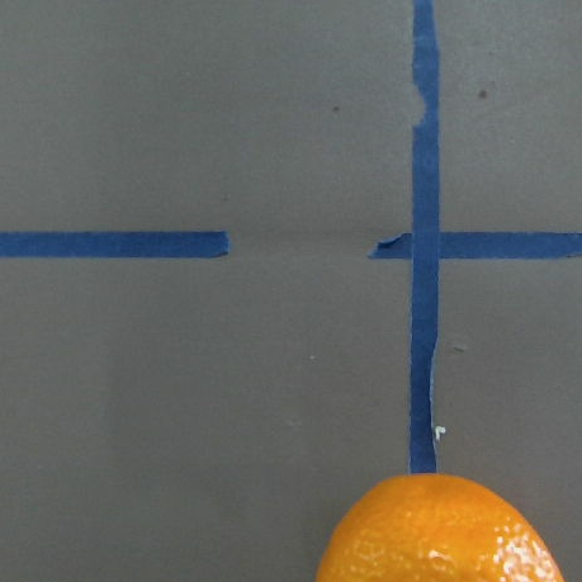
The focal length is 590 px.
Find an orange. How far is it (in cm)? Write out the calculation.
Position in the image: (431, 539)
Endpoints: (331, 541), (542, 541)
Span in pixels = 542 - 331 = 211 px
Physical span ≈ 6.0 cm
Distance from the camera = focal length * physical span / span in pixels = 590 * 6.0 / 211 = 16.8 cm
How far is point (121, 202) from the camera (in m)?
0.221
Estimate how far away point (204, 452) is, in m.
0.209
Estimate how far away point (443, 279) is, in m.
0.212
